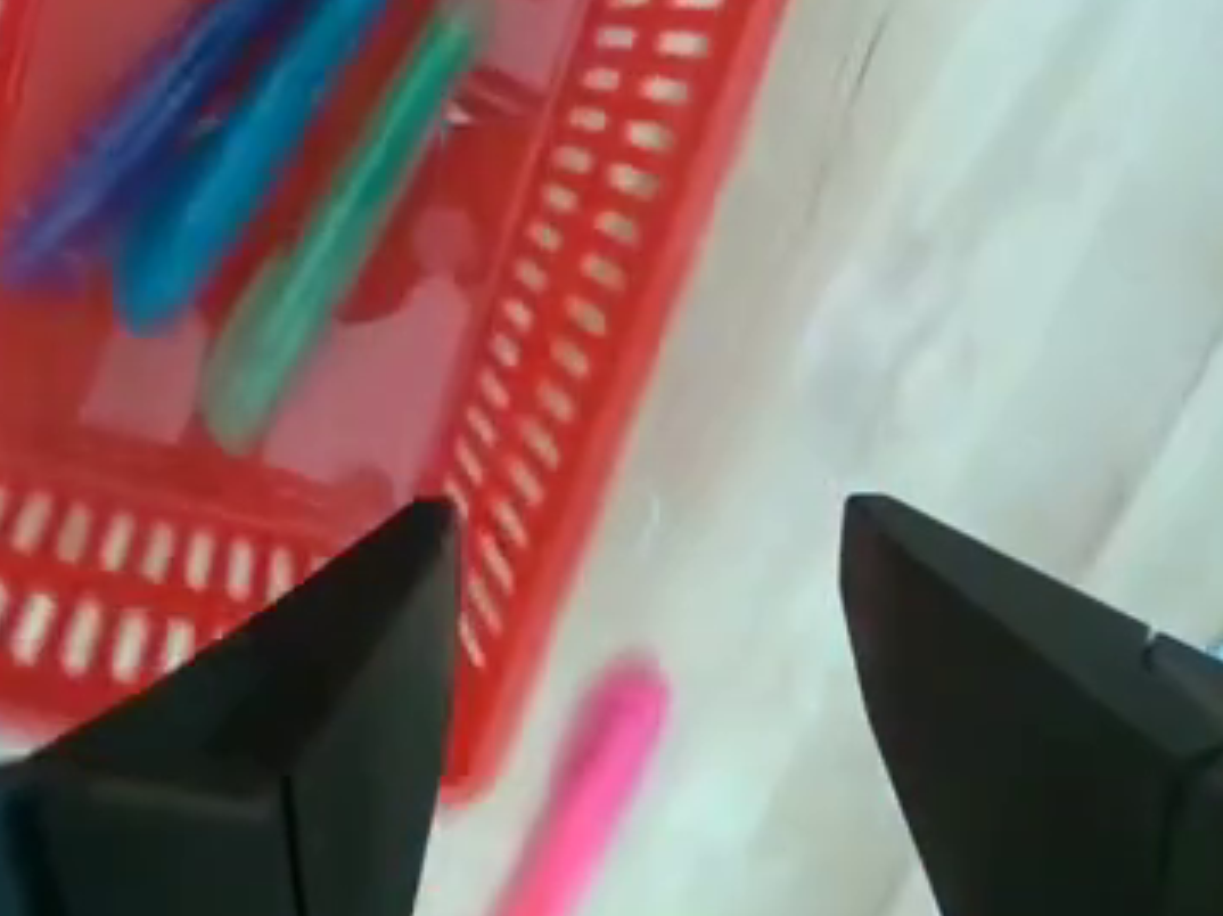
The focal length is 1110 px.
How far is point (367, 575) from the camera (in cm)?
8.6
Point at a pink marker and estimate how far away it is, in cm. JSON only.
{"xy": [613, 739], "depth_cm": 23.6}
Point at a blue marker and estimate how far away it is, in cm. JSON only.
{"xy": [182, 237], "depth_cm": 18.3}
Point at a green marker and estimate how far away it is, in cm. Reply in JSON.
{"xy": [312, 271], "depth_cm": 19.2}
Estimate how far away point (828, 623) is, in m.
0.242
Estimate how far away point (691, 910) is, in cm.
25.5
